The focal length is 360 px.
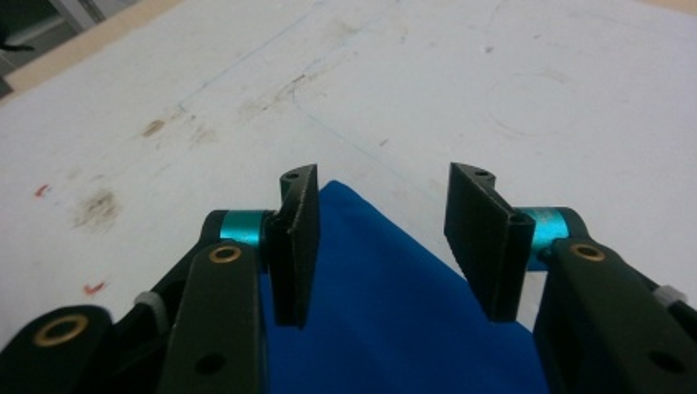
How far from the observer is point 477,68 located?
22.5 cm

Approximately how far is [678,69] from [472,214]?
19.6 cm

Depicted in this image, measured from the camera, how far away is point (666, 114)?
183mm

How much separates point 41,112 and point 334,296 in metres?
0.29

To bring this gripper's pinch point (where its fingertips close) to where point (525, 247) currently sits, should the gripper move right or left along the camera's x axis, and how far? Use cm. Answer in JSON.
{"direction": "right", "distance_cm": 3.0}

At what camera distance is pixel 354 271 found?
16.1 centimetres

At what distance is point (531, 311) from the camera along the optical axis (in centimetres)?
14.1

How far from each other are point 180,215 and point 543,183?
0.629ft

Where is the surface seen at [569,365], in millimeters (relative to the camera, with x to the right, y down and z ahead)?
(40, 30, 64)

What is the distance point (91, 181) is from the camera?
228mm

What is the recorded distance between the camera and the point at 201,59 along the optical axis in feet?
0.92

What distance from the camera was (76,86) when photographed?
29.3 cm

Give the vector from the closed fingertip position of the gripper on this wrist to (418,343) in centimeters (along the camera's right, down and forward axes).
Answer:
(1.9, 5.2, 2.9)

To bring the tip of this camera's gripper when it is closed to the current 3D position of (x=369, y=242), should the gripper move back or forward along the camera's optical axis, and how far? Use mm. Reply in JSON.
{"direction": "forward", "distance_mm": 57}

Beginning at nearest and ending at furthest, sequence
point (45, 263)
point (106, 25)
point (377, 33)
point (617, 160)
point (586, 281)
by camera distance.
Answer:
point (586, 281), point (617, 160), point (45, 263), point (377, 33), point (106, 25)

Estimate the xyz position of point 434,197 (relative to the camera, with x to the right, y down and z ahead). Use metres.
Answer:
(0.043, 0.001, 0.179)

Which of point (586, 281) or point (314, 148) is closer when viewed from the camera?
point (586, 281)

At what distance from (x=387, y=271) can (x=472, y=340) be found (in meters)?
0.04

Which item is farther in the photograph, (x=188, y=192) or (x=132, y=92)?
(x=132, y=92)

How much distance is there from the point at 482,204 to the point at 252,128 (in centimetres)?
17.4

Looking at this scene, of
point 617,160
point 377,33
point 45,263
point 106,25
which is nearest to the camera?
point 617,160

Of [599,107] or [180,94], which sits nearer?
[599,107]

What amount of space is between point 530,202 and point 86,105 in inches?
12.46

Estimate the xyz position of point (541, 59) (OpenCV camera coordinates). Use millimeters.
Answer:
(120, -84, 219)

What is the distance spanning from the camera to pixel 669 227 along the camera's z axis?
0.498 ft

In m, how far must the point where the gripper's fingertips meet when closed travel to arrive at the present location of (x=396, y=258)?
0.06

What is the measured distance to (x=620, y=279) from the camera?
6.4 centimetres
